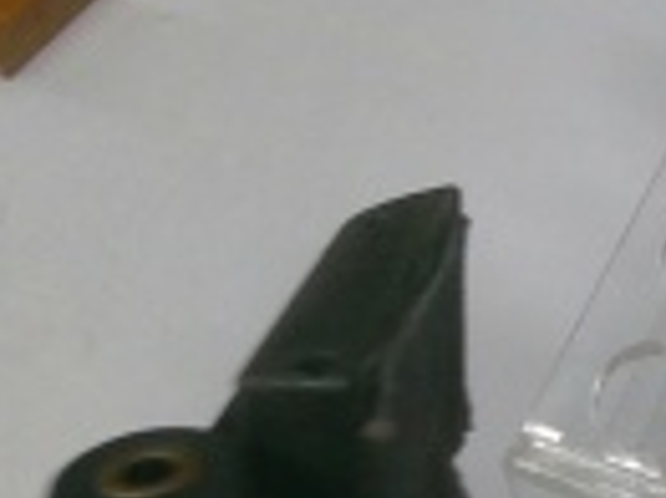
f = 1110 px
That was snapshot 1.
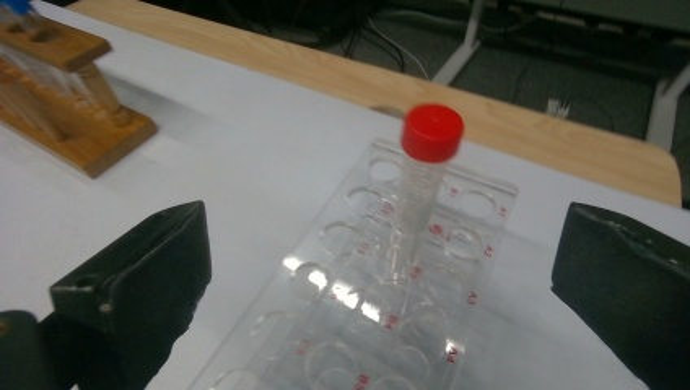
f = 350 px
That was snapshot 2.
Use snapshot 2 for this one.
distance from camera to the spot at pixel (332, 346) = 129 millimeters
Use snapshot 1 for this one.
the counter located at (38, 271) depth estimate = 290 millimeters
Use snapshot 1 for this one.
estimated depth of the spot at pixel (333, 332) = 79 millimeters
